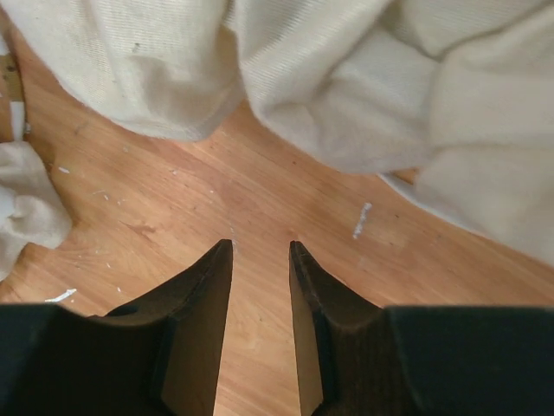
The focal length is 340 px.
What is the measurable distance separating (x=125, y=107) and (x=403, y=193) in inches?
6.60

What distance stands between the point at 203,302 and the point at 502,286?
21.4 cm

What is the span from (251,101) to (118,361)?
0.080 m

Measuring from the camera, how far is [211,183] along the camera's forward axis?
23.4 centimetres

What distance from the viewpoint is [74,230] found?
0.852 feet

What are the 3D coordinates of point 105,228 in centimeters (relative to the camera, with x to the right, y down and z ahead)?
(-12.9, 1.7, 25.5)

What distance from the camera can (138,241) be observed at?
25.3 cm

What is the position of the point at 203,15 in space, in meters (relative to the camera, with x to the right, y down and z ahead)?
(-0.020, -0.053, 0.092)

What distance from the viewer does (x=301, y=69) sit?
0.092 meters

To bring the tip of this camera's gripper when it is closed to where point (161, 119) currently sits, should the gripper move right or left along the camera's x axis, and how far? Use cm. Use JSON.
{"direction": "left", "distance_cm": 3.7}

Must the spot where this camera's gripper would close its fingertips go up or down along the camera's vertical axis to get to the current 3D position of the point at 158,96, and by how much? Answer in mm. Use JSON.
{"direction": "up", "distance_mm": 58}

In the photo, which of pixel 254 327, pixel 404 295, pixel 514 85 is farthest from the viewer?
pixel 254 327

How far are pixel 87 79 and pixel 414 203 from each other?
7.46 inches

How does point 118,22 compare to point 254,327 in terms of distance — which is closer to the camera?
point 118,22

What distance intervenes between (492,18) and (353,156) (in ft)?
0.170

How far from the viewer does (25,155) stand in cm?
22.7

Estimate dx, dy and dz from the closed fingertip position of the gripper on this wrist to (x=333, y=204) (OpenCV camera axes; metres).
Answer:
(0.046, -0.021, 0.075)

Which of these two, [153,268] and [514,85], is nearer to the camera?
[514,85]

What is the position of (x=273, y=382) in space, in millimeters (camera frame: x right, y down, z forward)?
(-1, 139, 263)

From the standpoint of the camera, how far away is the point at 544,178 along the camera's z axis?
0.070 metres

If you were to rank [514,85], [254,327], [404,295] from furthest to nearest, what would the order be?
[254,327], [404,295], [514,85]

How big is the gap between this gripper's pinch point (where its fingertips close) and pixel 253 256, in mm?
94

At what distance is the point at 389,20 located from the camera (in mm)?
84

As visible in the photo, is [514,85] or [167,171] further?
[167,171]

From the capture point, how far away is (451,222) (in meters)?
0.215

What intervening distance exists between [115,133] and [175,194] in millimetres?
60

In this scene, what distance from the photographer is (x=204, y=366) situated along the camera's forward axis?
0.314ft
